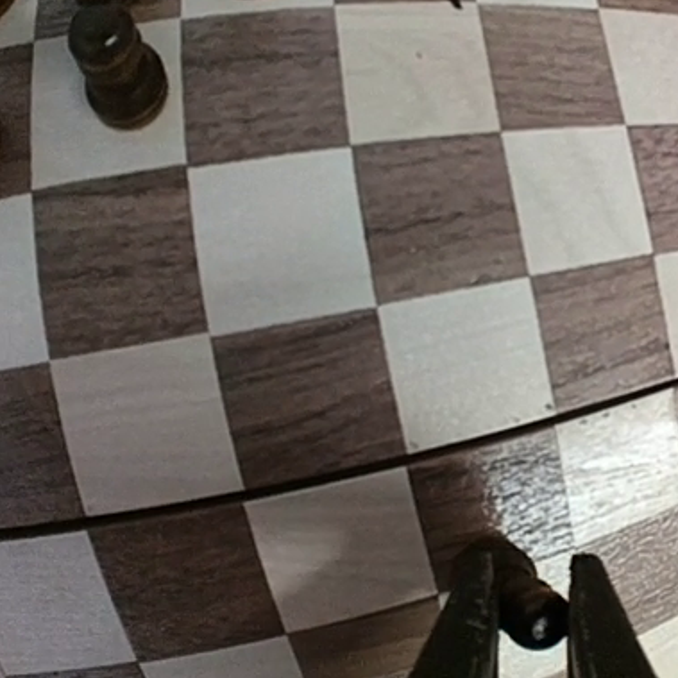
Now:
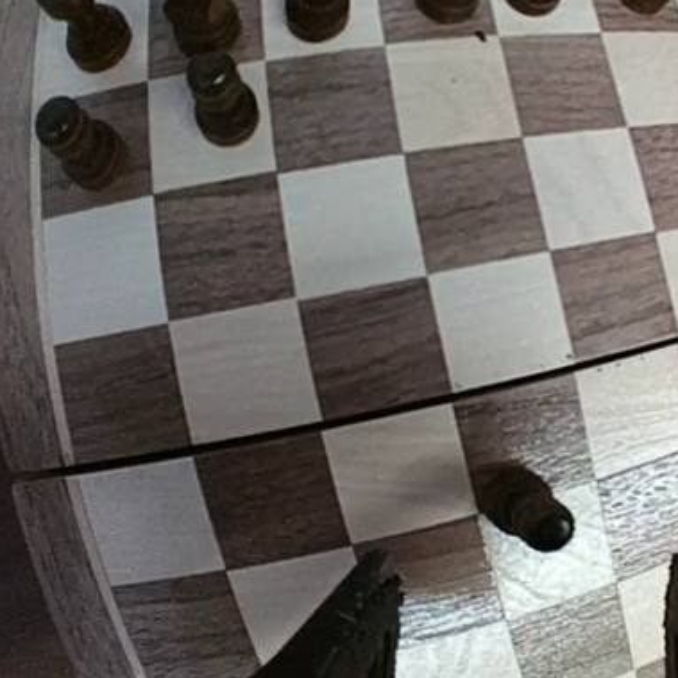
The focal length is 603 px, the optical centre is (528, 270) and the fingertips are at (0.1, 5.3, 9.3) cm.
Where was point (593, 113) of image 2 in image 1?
[586, 106]
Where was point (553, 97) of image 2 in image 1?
[539, 83]
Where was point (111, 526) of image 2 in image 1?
out of view
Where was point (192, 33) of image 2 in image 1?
out of view
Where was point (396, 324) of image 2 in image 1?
[336, 369]
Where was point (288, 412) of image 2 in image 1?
[202, 478]
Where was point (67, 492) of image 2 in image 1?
out of view
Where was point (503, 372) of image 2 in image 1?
[469, 428]
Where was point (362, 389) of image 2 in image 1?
[293, 450]
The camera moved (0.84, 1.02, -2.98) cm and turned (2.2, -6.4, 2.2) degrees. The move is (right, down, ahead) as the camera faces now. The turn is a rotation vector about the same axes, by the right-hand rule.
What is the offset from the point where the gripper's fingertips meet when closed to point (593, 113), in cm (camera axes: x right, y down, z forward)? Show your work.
Same point in image 1: (586, 106)
Lens distortion: small
Corrected for the turn = (586, 106) rotated by (-2.2, 6.4, -2.2) degrees = (648, 125)
Shift in x = 648 - 593 = 55 px
Pixels from centre = 648 - 528 = 120 px
Depth = (focal length * move right - pixels from centre * move ahead) / shift = (603 * 0.84 - 120 * (-2.98)) / 55 = (506.52 - (-357.6)) / 55 = 864.12 / 55 = 15.7 cm
Right of the camera = (x - centre x) * depth / focal length = (593 - 528) * 15.7 / 603 = 1.7 cm
Down from the camera = (y - centre y) * depth / focal length = (113 - 270) * 15.7 / 603 = -4.1 cm
From the fingertips = (right, down, depth) - fingertips = (1.7, -4.1, 15.7) - (0.1, 5.3, 9.3) = (1.6, -9.4, 6.4) cm
Between the fingers? no
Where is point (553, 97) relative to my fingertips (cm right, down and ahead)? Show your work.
Same point in image 1: (539, 83)
Lens distortion: small
Corrected for the turn = (539, 83) rotated by (-2.2, 6.4, -2.2) degrees = (600, 105)
Shift in x = 600 - 553 = 47 px
Pixels from centre = 600 - 528 = 72 px
Depth = (focal length * move right - pixels from centre * move ahead) / shift = (603 * 0.84 - 72 * (-2.98)) / 47 = (506.52 - (-214.56)) / 47 = 721.08 / 47 = 15.3 cm
Right of the camera = (x - centre x) * depth / focal length = (553 - 528) * 15.3 / 603 = 0.6 cm
Down from the camera = (y - centre y) * depth / focal length = (97 - 270) * 15.3 / 603 = -4.4 cm
From the fingertips = (right, down, depth) - fingertips = (0.6, -4.4, 15.3) - (0.1, 5.3, 9.3) = (0.5, -9.7, 6.0) cm
Between the fingers? no
